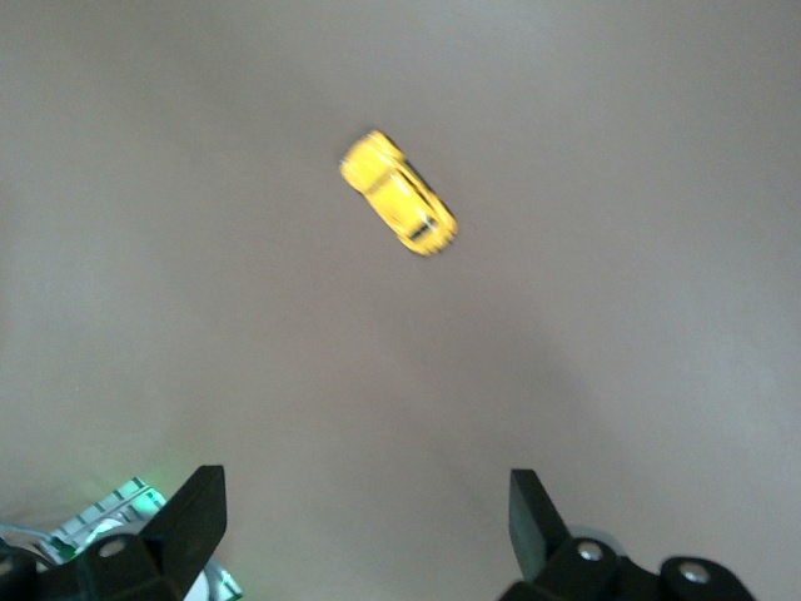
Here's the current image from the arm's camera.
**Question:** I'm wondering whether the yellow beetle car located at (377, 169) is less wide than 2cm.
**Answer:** no

